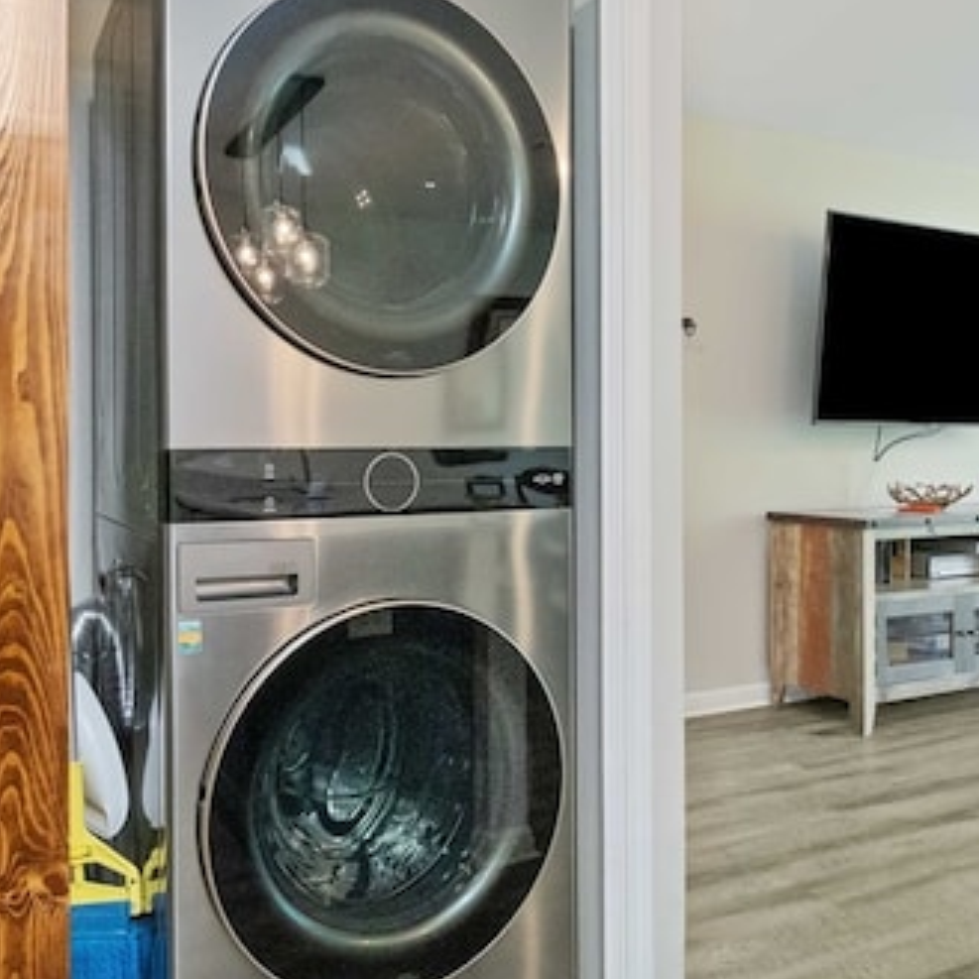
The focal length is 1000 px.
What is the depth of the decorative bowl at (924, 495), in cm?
457.0
